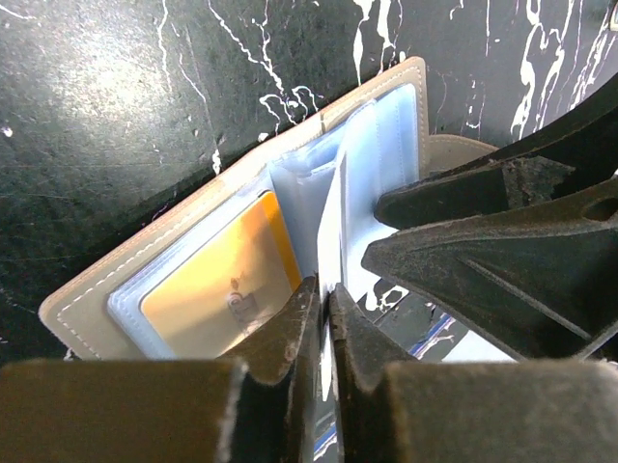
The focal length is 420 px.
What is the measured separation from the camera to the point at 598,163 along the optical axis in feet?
0.482

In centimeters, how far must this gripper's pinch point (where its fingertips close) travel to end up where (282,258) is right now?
1.9

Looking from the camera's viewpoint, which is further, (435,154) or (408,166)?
(435,154)

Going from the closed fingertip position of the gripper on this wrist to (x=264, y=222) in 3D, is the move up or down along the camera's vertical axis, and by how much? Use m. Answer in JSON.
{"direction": "up", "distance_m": 0.022}

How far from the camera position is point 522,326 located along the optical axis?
0.150 m

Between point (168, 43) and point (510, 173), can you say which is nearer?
point (168, 43)

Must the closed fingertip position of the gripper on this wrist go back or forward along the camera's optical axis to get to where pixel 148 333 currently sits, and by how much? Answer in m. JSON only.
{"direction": "back", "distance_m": 0.019}

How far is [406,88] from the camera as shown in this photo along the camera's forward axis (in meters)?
0.166

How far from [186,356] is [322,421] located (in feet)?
0.462

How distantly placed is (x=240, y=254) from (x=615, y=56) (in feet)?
1.320

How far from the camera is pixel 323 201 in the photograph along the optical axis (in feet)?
0.462

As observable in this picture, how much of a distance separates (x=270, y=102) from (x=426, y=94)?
86 millimetres

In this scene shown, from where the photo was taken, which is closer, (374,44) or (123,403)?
(123,403)

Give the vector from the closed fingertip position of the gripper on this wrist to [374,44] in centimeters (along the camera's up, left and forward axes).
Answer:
(8.8, -1.9, 0.5)

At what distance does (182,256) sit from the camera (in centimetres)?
12.9

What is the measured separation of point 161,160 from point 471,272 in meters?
0.108

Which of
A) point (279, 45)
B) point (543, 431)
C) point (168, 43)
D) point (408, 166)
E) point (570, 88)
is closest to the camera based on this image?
point (543, 431)

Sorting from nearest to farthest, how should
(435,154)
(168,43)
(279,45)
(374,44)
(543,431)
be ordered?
(543,431), (168,43), (279,45), (374,44), (435,154)

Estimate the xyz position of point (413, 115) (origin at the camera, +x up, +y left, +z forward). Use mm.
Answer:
(49, -44, 174)

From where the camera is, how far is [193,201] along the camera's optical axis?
12.5cm

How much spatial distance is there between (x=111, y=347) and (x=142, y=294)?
0.018m

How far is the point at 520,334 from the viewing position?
0.491 ft

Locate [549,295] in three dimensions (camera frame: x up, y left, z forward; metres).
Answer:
(-0.022, -0.081, 0.136)

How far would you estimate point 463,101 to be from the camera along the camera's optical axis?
0.212 meters

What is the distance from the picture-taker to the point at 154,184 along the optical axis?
119 millimetres

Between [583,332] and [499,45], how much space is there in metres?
0.156

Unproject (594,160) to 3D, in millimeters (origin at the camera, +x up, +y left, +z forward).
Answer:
(26, -105, 147)
